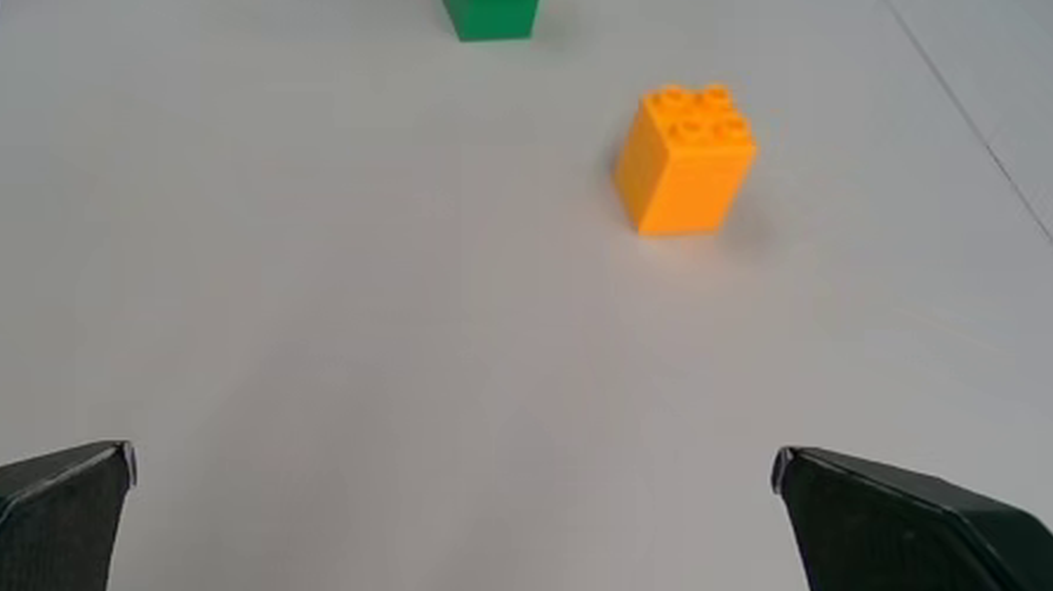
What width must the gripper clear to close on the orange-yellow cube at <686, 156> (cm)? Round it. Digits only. 5
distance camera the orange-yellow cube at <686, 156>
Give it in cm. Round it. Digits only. 29
